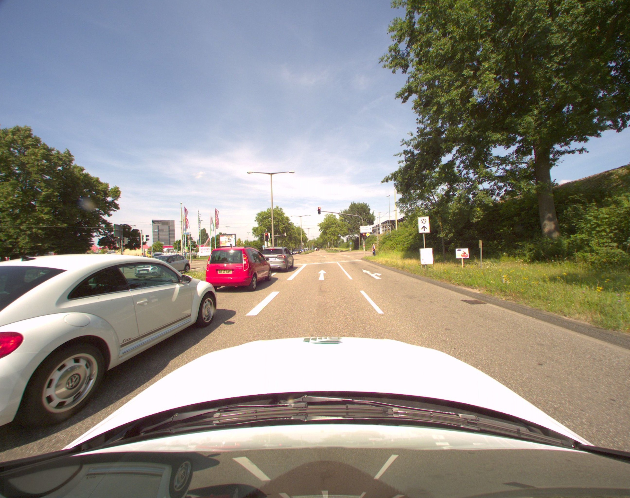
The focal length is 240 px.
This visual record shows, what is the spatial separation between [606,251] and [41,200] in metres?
61.0

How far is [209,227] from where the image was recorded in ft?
202

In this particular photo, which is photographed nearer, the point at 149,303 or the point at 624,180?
the point at 149,303

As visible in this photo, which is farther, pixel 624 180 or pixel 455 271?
pixel 624 180

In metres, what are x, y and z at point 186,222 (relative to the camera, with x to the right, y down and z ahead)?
(-30.02, -5.57, 53.35)

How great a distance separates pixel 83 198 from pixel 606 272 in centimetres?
6518

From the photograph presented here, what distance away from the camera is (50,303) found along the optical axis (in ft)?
7.19

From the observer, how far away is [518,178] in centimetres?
1267

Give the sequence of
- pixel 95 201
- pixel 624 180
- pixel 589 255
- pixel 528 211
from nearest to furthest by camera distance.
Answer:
pixel 589 255, pixel 624 180, pixel 528 211, pixel 95 201

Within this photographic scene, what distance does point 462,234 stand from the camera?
20681 millimetres

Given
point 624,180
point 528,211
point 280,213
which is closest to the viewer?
point 624,180

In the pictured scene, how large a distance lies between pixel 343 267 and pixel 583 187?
16.3m

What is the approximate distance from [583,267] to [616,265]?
84 centimetres

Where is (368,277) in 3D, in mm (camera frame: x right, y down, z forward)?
(2480, 1488, 11919)

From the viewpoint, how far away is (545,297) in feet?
17.2

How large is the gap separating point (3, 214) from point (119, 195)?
16264 millimetres

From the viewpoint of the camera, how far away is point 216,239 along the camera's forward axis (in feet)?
223

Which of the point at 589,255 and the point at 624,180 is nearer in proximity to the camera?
the point at 589,255

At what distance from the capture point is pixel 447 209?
1263 cm

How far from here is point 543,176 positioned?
12.9 m

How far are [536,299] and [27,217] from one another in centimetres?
5778

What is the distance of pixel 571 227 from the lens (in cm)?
1242

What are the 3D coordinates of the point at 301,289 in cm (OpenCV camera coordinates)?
(-63, 152, 863)
